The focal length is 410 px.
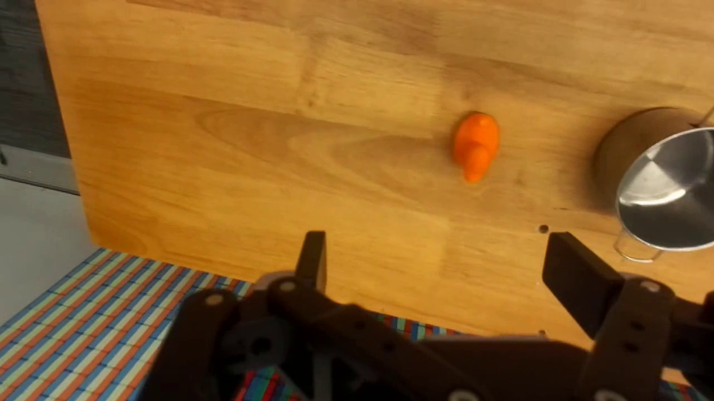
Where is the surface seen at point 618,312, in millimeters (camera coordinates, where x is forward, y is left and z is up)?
(97, -61, -26)

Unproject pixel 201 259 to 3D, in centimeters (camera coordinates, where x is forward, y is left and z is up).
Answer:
(49.9, 19.2, -7.0)

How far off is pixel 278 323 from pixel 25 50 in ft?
5.083

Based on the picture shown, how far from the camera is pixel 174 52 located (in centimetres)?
38.4

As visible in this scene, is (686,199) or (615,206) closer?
(615,206)

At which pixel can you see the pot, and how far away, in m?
(619, 147), 0.315 m

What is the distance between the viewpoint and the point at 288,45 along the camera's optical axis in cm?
36.1

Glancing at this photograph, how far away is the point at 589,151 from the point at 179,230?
1.434 ft

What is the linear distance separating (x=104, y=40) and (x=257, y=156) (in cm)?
17.9

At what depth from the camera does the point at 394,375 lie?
0.075 metres

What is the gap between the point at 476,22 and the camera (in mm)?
323

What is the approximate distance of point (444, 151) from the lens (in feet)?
1.233

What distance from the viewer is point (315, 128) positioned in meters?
0.391

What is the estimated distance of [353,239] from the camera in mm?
439

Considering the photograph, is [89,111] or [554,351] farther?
[89,111]

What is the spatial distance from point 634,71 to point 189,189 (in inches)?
17.02

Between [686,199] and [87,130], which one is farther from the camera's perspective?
[87,130]

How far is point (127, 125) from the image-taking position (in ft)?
1.414
